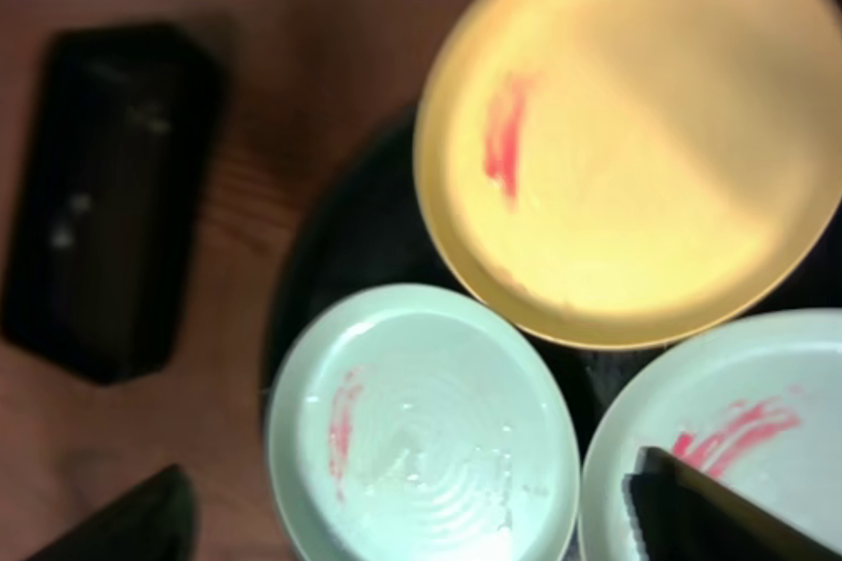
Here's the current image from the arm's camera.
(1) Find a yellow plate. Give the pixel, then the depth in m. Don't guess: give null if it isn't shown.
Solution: (641, 151), 0.250 meters
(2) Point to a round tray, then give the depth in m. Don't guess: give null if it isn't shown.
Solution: (328, 252), 0.347 meters
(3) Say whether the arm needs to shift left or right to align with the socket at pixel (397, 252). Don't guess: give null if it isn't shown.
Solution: null
